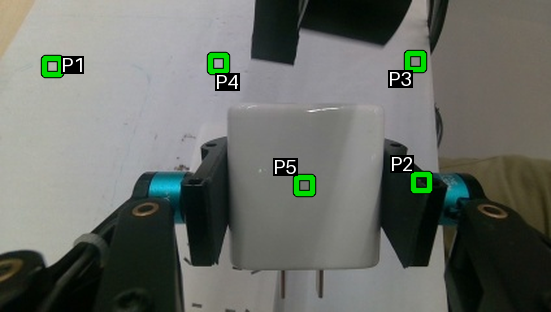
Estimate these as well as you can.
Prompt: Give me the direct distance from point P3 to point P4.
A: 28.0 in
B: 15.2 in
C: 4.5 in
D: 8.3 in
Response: D: 8.3 in

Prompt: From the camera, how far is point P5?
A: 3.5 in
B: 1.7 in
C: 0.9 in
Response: A: 3.5 in

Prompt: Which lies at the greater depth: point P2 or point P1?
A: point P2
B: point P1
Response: B: point P1

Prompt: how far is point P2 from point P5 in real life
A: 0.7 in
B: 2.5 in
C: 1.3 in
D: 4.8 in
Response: C: 1.3 in

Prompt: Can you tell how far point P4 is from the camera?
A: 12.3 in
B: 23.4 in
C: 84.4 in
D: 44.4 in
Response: A: 12.3 in

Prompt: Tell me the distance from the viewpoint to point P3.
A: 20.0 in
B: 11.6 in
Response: B: 11.6 in

